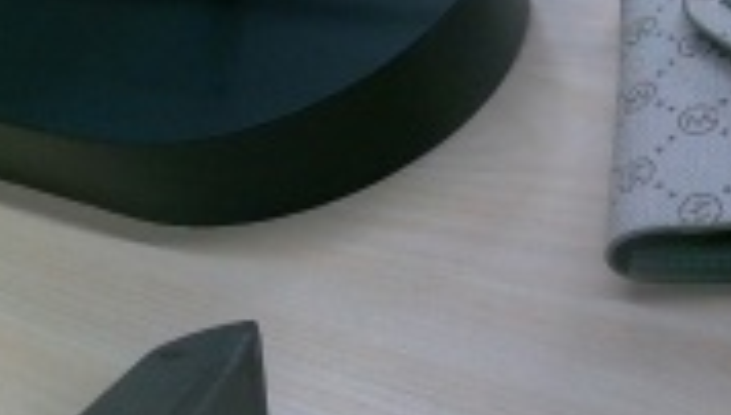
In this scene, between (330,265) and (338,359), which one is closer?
(338,359)

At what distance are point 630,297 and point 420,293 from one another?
0.048 m

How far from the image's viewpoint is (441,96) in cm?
23.3

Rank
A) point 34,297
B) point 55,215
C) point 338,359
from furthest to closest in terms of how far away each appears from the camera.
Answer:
point 55,215 > point 34,297 > point 338,359

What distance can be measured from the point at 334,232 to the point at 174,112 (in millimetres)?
80

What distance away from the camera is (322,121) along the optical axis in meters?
0.221

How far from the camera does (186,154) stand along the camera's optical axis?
0.226 metres

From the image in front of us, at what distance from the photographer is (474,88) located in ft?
0.791

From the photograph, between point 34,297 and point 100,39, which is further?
point 100,39

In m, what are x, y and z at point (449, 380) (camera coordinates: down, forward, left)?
(0.036, 0.186, -0.018)

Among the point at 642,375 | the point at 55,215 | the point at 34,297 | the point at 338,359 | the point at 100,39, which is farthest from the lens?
the point at 100,39

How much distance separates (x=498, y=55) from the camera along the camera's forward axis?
24.7 cm

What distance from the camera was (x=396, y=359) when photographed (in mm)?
194

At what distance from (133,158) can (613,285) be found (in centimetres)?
12.1

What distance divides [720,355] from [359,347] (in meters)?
0.079

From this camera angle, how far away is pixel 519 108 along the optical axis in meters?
0.240

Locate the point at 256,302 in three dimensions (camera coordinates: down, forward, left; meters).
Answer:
(0.023, 0.220, 0.025)

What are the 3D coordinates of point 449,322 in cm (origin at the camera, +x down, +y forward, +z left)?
(2.5, 19.7, -1.9)

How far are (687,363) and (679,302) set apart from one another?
16 millimetres

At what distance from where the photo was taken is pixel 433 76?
22.9 centimetres

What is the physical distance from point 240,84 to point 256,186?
0.063m

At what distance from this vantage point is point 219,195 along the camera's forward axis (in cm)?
23.5

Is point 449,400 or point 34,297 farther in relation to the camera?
point 34,297
